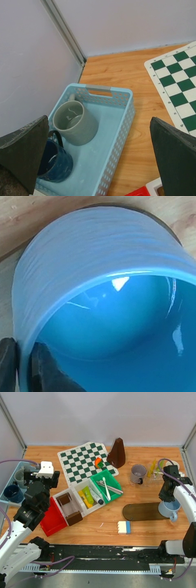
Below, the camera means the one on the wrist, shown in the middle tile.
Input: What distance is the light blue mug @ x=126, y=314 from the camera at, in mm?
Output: approx. 203 mm
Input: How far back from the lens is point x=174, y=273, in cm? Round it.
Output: approx. 13 cm
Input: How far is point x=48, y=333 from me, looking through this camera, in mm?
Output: approx. 197 mm
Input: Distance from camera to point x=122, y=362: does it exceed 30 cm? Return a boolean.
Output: false
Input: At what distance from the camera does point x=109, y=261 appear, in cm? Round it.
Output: approx. 13 cm
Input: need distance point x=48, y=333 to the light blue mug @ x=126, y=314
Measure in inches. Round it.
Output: approx. 2 in
